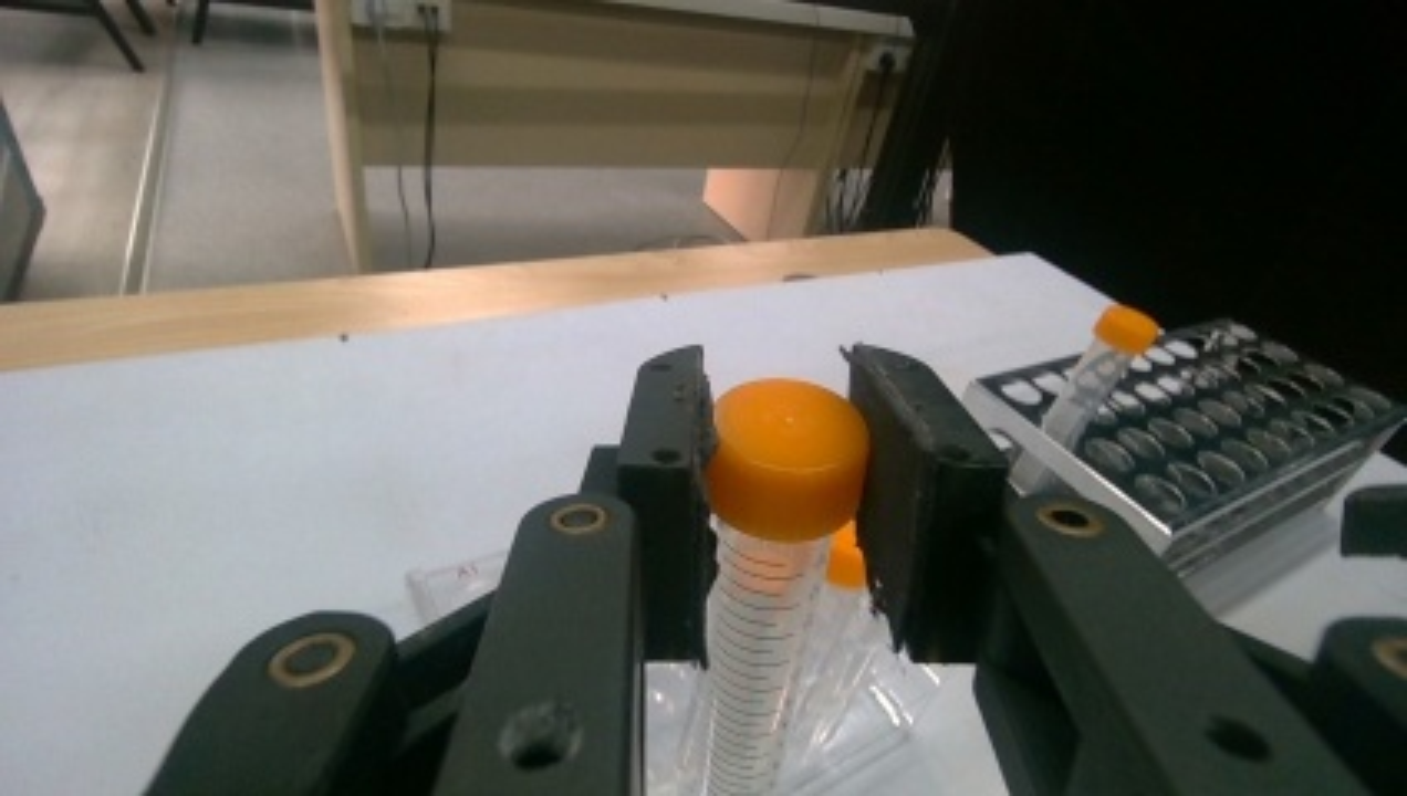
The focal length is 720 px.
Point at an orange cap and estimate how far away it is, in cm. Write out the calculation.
Position in the image: (784, 472)
Endpoints: (716, 452), (865, 469)
Span in the image = √((865 − 716)² + (469 − 452)²) = 150 px
Actual span ≈ 2.0 cm
Depth = focal length × actual span ÷ span in the image = 720 × 2.0 ÷ 150 = 9.6 cm
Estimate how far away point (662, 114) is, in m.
1.636
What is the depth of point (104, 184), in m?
1.901
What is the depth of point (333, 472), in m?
0.312
